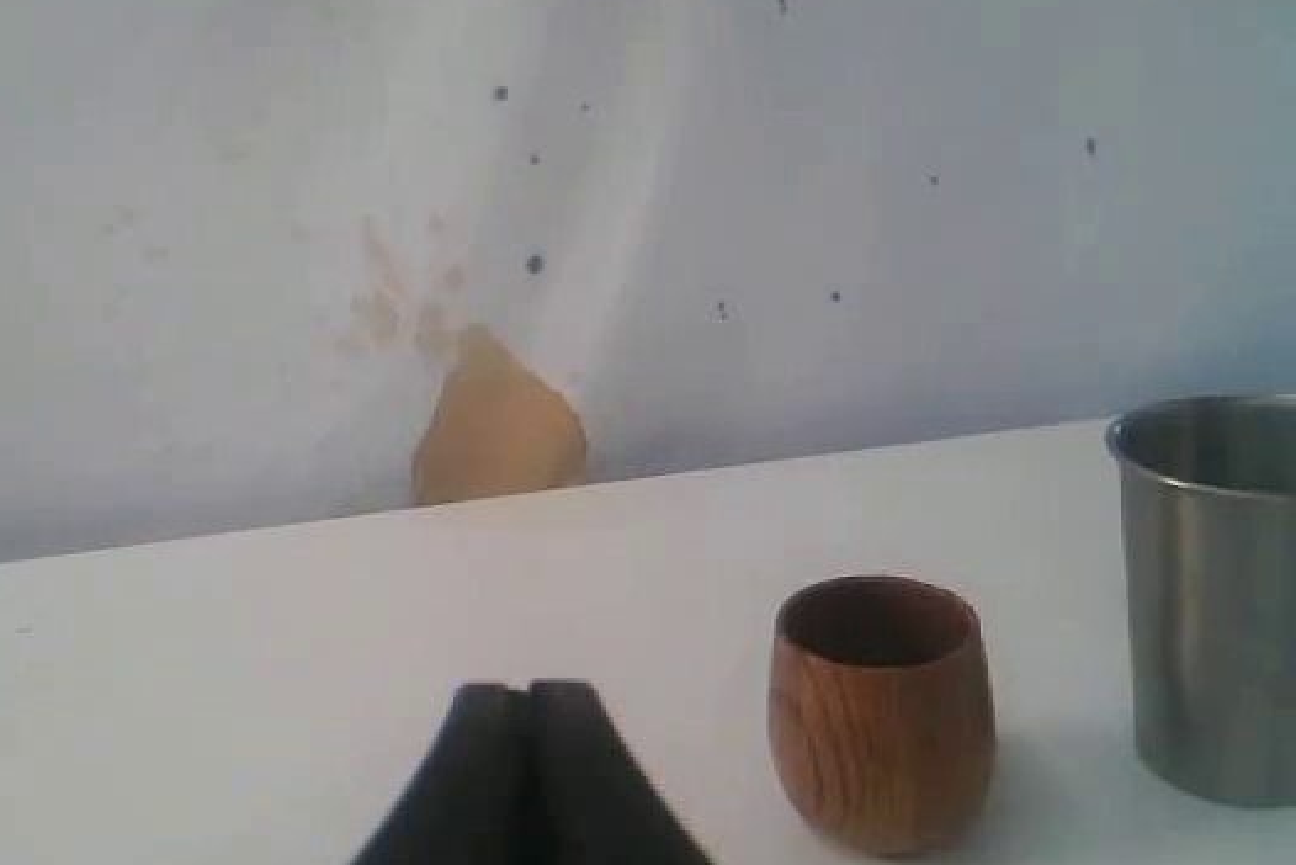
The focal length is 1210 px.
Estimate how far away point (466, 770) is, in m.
0.095
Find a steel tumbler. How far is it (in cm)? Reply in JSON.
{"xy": [1210, 595], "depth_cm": 39.6}
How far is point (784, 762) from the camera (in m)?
0.423
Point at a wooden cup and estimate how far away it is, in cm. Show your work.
Position in the image: (878, 710)
Edge pixels: (882, 577), (882, 856)
Size in the image = 856 - 577 = 279 px
Physical size: about 9.4 cm
Distance from the camera = focal length * physical size / size in the image = 1210 * 9.4 / 279 = 40.8 cm
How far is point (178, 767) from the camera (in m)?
0.525
